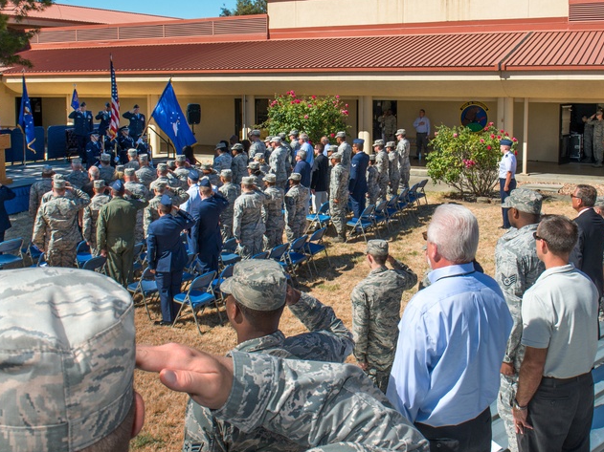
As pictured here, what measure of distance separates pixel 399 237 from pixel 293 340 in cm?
1061

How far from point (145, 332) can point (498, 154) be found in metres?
9.89

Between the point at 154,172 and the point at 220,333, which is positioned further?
the point at 154,172

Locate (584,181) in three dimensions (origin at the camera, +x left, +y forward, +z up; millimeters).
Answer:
(-7754, 18437, 1235)

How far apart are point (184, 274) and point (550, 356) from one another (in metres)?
7.14

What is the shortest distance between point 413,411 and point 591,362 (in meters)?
1.18

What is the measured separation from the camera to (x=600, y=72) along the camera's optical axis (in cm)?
1735

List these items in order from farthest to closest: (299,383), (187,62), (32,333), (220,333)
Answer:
(187,62) > (220,333) > (299,383) > (32,333)

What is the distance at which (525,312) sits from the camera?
3.66m

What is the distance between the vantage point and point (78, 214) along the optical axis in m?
11.4

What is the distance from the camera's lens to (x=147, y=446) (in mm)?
5891

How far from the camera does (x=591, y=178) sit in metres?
18.8

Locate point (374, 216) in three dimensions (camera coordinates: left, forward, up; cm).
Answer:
(-142, 1331, 19)

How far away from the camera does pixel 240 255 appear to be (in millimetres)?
10542

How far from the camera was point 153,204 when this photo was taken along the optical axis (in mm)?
9586

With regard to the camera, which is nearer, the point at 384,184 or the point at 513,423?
the point at 513,423

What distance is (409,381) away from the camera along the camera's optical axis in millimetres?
3105

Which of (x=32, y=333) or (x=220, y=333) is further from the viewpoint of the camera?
(x=220, y=333)

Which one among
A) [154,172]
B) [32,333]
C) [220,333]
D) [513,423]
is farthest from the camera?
[154,172]

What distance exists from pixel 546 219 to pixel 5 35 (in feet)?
49.3

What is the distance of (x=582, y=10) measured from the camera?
70.7 feet

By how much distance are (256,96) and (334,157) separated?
37.2 feet

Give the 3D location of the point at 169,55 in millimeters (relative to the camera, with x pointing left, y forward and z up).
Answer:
(5017, 26357, 6496)
